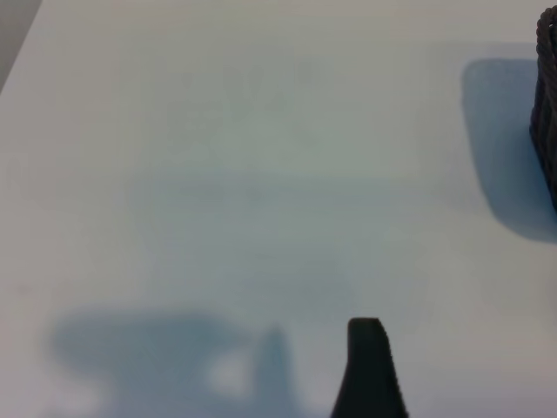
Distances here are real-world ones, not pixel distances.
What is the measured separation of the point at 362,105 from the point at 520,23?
208 mm

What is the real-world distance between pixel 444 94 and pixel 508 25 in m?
0.13

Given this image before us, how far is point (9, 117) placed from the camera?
1.245 ft

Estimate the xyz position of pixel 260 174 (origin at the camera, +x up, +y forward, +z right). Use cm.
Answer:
(1.8, 35.7, -1.9)

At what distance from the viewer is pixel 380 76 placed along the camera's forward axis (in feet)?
1.37

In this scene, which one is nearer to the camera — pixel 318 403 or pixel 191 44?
pixel 318 403

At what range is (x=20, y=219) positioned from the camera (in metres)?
0.33

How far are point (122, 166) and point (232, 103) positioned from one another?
4.27 inches

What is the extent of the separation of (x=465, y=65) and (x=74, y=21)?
1.246 feet

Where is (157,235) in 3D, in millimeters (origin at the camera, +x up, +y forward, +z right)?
(-28, 328, -92)

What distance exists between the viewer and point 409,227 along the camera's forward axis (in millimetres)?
335

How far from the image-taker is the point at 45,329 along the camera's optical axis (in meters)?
0.29

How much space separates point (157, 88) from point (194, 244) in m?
0.16

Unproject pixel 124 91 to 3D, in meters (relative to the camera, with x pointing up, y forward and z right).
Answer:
(0.093, 0.399, -0.141)

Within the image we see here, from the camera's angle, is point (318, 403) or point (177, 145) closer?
point (318, 403)

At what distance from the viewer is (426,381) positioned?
11.00 inches

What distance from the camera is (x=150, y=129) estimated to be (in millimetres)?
378

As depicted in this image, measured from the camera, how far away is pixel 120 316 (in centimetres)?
29.6

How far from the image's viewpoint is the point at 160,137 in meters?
0.37

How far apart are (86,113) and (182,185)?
113 mm
